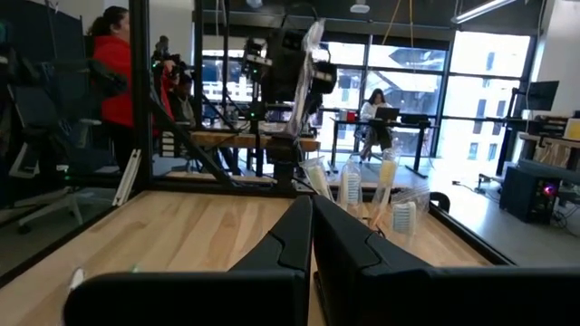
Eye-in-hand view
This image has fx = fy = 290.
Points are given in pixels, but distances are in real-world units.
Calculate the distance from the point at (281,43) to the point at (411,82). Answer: 4.34m
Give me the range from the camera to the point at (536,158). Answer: 3.26m
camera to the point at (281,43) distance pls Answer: 0.53m
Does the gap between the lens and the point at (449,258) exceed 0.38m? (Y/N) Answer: Y
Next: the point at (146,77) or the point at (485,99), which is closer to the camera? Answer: the point at (146,77)
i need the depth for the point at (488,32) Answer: 3.95m
